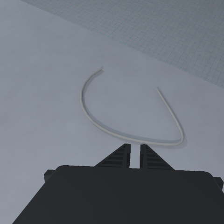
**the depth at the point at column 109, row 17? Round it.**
~78 inches

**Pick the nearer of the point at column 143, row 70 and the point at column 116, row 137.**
the point at column 116, row 137

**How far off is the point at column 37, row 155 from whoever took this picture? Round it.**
~14 inches

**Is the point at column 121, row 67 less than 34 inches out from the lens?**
yes

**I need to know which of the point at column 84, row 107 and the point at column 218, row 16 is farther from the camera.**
the point at column 218, row 16

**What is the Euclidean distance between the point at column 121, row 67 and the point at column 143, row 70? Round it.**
~2 inches

